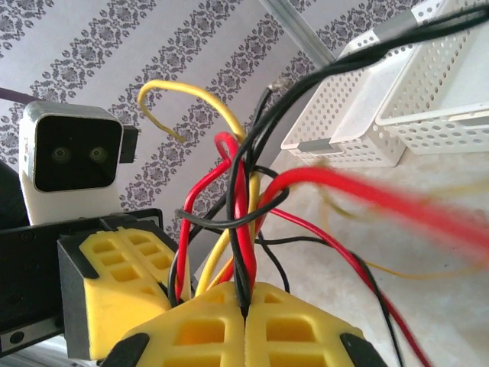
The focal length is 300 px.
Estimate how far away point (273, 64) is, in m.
0.811
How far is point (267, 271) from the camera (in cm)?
50.1
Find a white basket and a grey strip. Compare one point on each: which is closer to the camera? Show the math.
White basket: at (442, 99), depth ≈ 42.8 cm
Grey strip: at (289, 18), depth ≈ 79.7 cm
Comparison: 42.8 < 79.7
Closer: white basket
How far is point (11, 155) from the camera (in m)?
0.596
